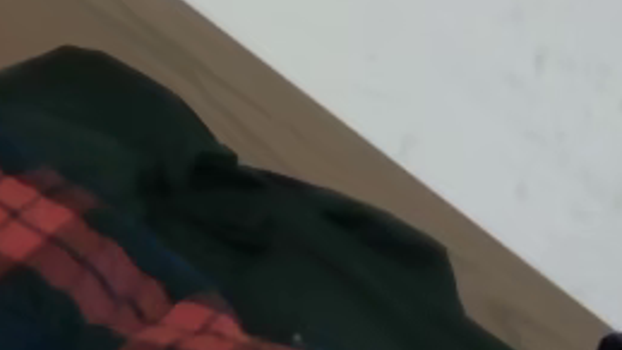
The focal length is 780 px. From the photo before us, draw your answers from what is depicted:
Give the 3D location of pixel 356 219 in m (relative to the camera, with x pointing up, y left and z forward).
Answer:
(-0.024, -0.024, 0.457)

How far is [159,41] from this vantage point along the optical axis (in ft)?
1.86

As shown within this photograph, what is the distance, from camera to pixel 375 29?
24.24 inches

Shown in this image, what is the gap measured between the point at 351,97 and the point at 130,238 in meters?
0.39

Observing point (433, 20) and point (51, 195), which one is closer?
point (51, 195)

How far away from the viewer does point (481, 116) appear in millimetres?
616

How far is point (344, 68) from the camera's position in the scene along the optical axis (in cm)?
63.3

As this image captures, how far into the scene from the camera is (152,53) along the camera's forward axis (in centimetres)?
55.0

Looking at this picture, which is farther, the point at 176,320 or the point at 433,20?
the point at 433,20

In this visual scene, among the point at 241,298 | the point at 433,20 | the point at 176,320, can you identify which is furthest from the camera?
the point at 433,20

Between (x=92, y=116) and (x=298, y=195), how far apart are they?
0.402ft

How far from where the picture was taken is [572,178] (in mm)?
613

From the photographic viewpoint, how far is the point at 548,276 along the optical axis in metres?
0.64

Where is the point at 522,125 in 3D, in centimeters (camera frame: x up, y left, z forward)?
(3.8, -15.5, 61.0)

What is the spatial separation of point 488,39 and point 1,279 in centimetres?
44.1

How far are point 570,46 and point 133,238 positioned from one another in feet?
1.34

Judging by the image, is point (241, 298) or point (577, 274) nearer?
point (241, 298)

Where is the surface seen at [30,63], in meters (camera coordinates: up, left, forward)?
(0.060, 0.152, 0.404)

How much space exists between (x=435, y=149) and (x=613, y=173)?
12.6cm

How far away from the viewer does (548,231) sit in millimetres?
632

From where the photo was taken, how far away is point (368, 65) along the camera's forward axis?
2.058 feet

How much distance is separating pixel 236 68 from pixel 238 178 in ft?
0.71

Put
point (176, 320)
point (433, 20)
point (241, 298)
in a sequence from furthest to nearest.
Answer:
point (433, 20)
point (241, 298)
point (176, 320)
